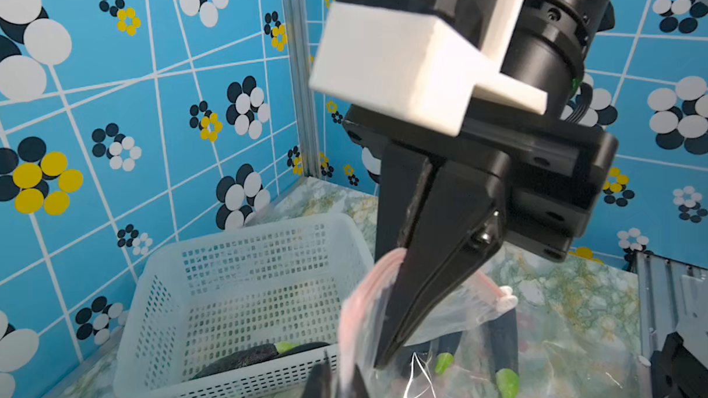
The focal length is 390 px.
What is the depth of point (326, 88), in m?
0.094
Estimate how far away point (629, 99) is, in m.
0.645
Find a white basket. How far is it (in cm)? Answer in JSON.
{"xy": [232, 291], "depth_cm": 70.4}
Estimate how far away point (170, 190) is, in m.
0.730
